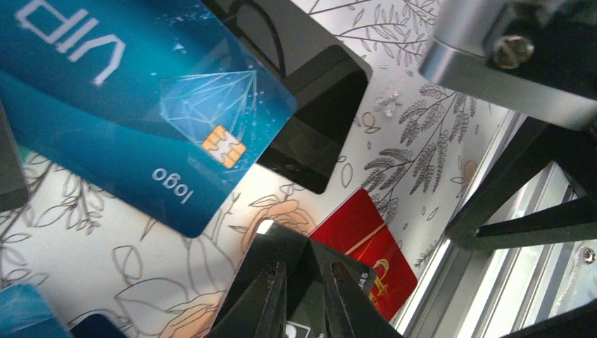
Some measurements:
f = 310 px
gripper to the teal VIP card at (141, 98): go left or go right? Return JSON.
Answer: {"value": "left"}
